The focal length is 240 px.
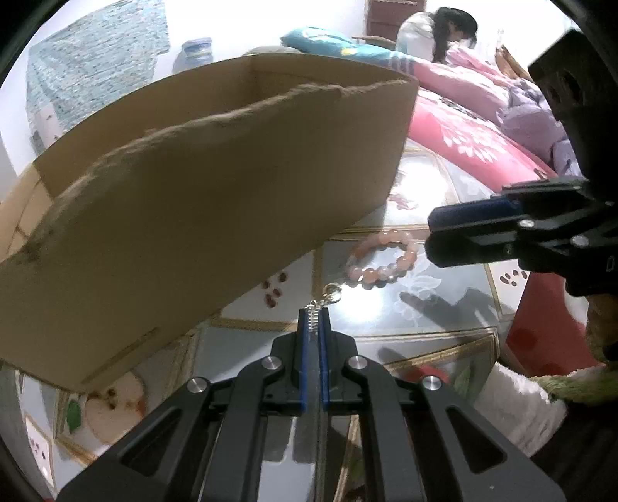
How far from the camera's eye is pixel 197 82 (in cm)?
18.3

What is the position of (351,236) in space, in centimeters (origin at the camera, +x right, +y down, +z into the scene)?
(3.2, -1.8, 17.5)

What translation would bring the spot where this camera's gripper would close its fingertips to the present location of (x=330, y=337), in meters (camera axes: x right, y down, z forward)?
(0.009, -0.003, -0.036)

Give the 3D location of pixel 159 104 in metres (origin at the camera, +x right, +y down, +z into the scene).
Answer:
(-0.157, -0.163, 0.172)

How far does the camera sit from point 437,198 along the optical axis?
198 millimetres

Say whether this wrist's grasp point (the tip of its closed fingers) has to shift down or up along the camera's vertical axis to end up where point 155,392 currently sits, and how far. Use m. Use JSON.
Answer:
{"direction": "down", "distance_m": 0.043}

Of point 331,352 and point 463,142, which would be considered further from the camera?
point 463,142

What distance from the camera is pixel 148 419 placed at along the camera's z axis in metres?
0.047

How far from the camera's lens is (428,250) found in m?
0.101

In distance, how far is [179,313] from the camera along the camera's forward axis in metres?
0.112

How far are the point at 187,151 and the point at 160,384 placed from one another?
0.126m

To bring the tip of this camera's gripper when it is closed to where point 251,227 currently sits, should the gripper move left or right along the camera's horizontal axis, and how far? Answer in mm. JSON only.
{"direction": "left", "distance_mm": 27}

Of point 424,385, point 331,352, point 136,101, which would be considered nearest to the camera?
point 424,385

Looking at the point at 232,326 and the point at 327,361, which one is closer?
the point at 327,361

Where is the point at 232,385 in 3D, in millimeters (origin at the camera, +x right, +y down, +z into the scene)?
(-26, 43, 71)

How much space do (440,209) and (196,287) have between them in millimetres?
138

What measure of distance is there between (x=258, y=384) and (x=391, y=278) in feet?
0.378

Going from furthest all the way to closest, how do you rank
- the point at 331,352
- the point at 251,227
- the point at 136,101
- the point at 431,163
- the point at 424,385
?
the point at 431,163
the point at 136,101
the point at 251,227
the point at 331,352
the point at 424,385

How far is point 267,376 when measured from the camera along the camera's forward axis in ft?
0.237

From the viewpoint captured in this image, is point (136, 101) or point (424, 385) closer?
point (424, 385)

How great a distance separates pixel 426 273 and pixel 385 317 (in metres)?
0.050

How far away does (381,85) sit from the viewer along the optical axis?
93 mm

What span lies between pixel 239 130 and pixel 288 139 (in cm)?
2.3

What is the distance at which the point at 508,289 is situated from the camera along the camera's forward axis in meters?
0.148

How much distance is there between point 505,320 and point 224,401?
19.2 centimetres

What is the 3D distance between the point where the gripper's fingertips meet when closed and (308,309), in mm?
8

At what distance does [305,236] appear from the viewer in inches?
5.81
